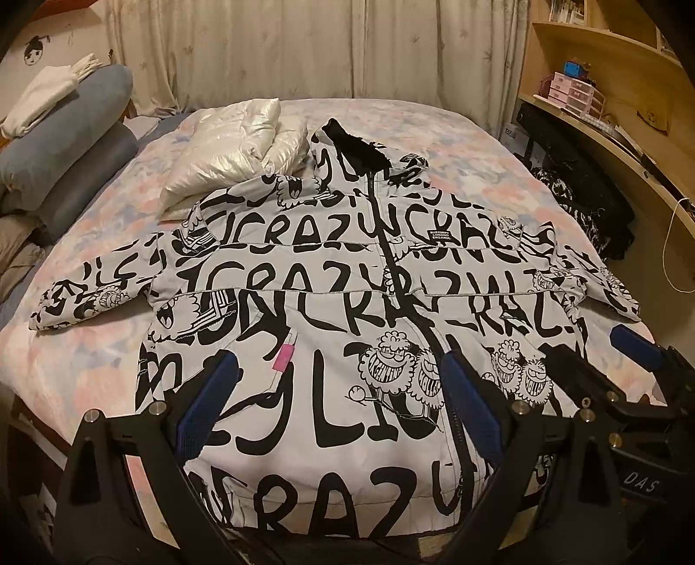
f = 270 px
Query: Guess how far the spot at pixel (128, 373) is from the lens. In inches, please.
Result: approx. 9.9 inches
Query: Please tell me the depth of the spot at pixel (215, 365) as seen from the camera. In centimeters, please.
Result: approx. 9.6 centimeters
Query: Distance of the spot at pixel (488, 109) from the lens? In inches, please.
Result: approx. 50.5 inches
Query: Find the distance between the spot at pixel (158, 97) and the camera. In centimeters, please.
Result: approx. 121.2 centimeters
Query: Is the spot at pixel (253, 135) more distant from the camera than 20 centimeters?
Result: yes
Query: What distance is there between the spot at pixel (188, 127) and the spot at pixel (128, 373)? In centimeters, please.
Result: approx. 127.9 centimeters
